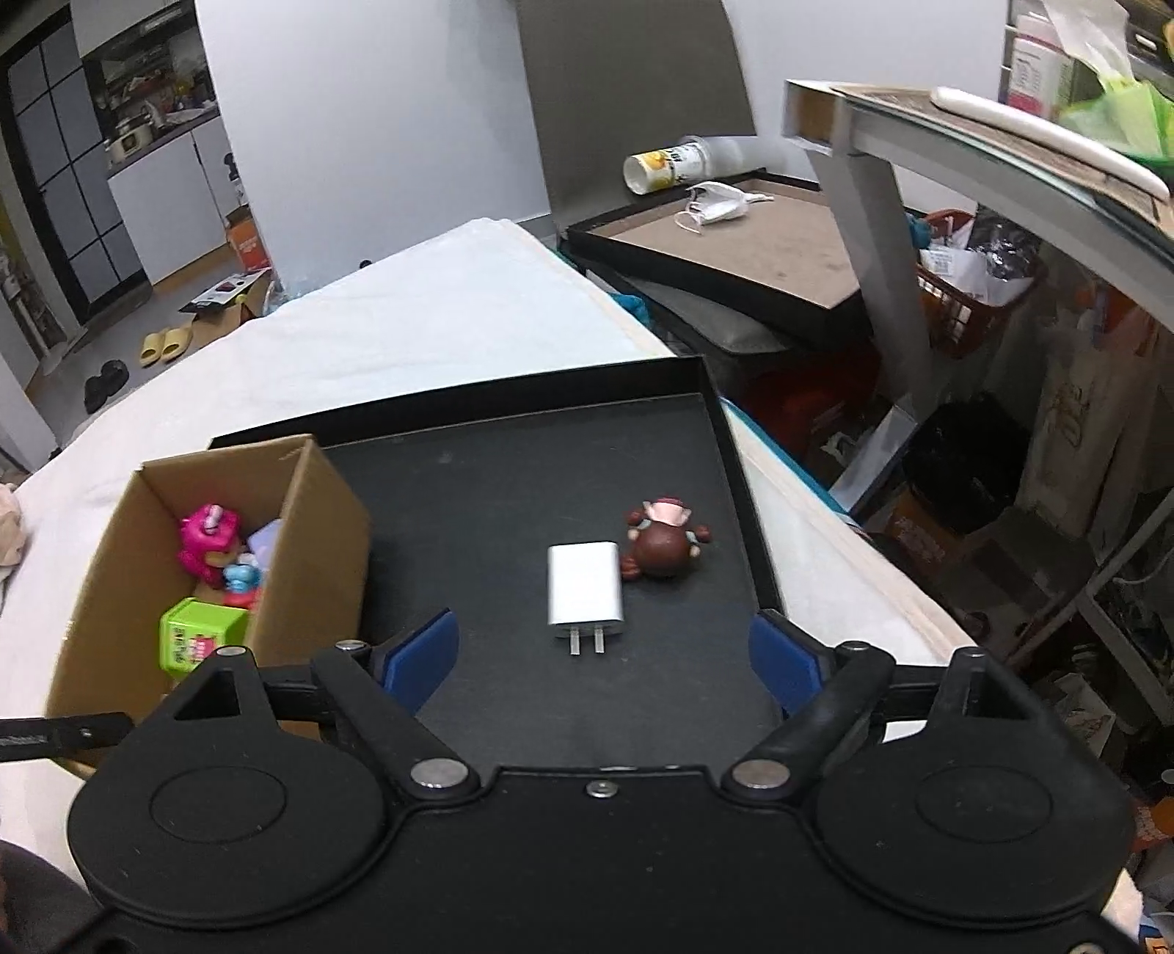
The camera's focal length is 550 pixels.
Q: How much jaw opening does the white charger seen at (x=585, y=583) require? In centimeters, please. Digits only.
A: 3.7
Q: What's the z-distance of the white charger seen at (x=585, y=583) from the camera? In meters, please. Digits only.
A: 0.272
